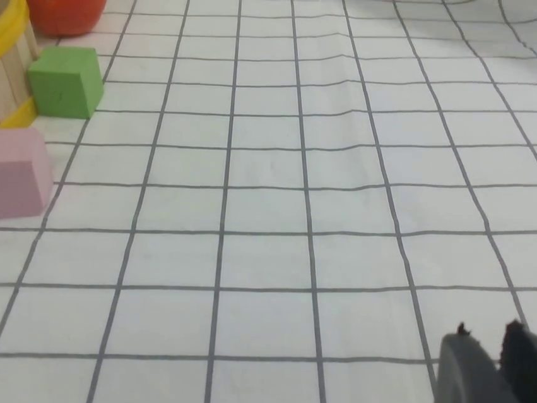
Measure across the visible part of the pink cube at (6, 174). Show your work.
Physical size ≈ 4.7 cm
Endpoints: (3, 129), (9, 217)
Size in pixels = √((9 - 3)² + (217 - 129)²) = 88 px
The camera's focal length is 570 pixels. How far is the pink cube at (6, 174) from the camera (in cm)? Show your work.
Distance = focal length · physical size / size in pixels = 570 · 4.7 / 88 = 30.4 cm
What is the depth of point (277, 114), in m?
0.396
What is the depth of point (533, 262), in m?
0.295
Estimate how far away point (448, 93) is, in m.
0.418
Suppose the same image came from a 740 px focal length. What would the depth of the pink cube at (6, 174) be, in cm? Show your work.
Distance = focal length · physical size / size in pixels = 740 · 4.7 / 88 = 39.5 cm
